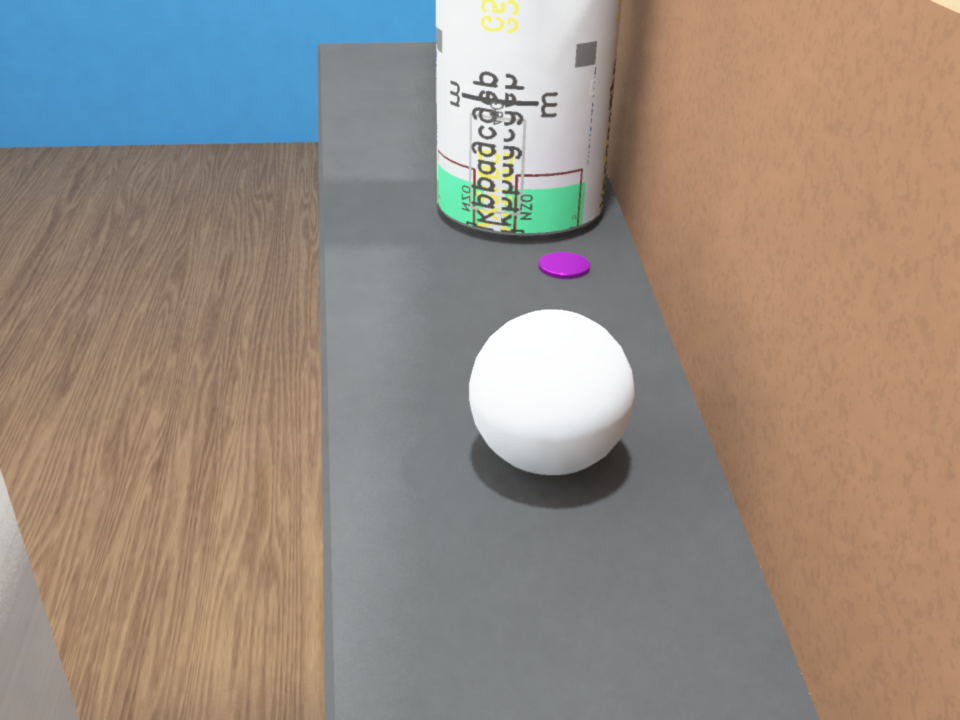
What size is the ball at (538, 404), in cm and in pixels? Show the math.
Actual size ≈ 3.8 cm
Edges: (493, 450), (609, 334)
Size in pixels = sqrt((609 - 493)^2 + (450 - 334)^2) = 164 px
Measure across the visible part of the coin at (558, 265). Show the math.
Actual size ≈ 1.8 cm
Edges: (538, 265), (589, 265)
Size in pixels = 589 - 538 = 51 px
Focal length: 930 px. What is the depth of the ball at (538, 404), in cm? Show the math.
Distance = focal length * actual size / size in pixels = 930 * 3.8 / 164 = 21.5 cm
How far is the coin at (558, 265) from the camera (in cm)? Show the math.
Distance = focal length * actual size / size in pixels = 930 * 1.8 / 51 = 32.8 cm
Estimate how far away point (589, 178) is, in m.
0.345
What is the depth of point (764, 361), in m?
0.202
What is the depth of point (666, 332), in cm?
29.3
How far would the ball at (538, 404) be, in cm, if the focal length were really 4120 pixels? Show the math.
Distance = focal length * actual size / size in pixels = 4120 * 3.8 / 164 = 95.5 cm
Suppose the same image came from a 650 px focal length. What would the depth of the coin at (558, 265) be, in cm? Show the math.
Distance = focal length * actual size / size in pixels = 650 * 1.8 / 51 = 22.9 cm
